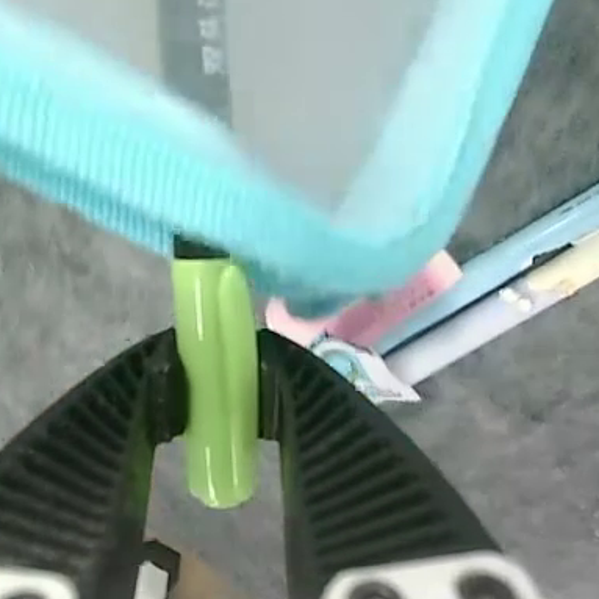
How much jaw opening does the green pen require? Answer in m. 0.012
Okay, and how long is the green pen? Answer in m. 0.046
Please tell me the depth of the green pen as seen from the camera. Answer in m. 0.122
